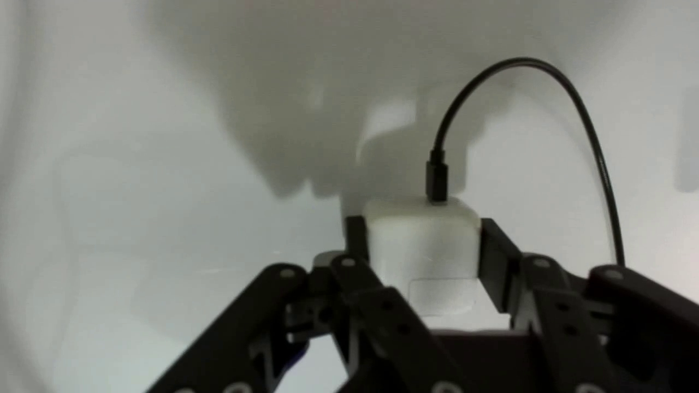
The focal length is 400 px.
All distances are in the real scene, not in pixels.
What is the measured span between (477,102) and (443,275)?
0.293 ft

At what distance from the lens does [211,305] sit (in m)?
0.16

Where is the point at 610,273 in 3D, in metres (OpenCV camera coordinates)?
(0.076, 0.022, 0.117)

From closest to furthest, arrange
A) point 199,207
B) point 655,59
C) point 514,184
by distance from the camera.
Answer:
1. point 199,207
2. point 514,184
3. point 655,59

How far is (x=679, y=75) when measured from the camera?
0.799ft

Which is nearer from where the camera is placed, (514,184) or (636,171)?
(514,184)

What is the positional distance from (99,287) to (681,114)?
0.32 m

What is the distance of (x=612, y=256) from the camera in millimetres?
239

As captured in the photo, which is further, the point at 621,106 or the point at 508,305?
the point at 621,106

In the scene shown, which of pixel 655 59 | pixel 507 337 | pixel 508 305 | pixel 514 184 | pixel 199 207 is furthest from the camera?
pixel 655 59

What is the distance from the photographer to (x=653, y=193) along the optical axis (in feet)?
0.81

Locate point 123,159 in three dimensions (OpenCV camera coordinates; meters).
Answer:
(-0.083, -0.014, 0.147)

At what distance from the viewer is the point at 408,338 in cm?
8.5

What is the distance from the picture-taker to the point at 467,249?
6.14 inches

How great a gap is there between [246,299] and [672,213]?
275mm

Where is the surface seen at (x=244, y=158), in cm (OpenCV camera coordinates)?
(-4.2, -1.6, 15.9)

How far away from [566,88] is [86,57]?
218 mm

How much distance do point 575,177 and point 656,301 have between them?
0.13 meters

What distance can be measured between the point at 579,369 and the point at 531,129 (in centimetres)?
15.9

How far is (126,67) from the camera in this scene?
0.14 m

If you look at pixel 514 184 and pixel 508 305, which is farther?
pixel 514 184

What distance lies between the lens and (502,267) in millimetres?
138

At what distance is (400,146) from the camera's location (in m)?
0.18
